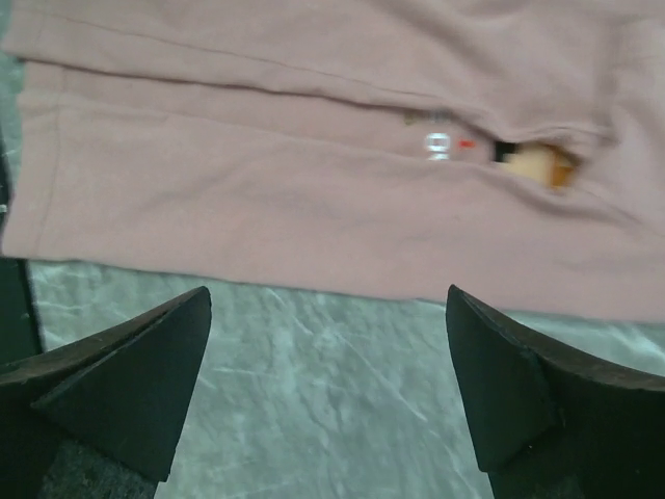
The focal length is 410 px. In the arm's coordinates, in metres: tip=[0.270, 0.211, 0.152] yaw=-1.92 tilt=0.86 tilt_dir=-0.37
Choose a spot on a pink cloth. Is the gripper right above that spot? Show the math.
Pink cloth: pixel (230, 139)
Going straight down, the gripper lands at: (331, 270)
Error right in the image ≈ -0.071 m
Error up in the image ≈ 0.093 m
Image right, in the arm's axes = (cos(yaw), sin(yaw)) = (cos(-1.92), sin(-1.92)) = (-0.342, -0.940)
Image up, in the arm's axes = (-sin(yaw), cos(yaw)) = (0.940, -0.342)
Move = error right · image right + error up · image up = -0.071 · (-0.342, -0.940) + 0.093 · (0.940, -0.342) = (0.112, 0.035) m
New position = tip + move = (0.270, 0.211) + (0.112, 0.035) = (0.382, 0.246) m
Length of the move = √(0.112² + 0.035²) = 0.117 m
Lined up (within 0.02 m)? 0.117 ≥ 0.02, so no
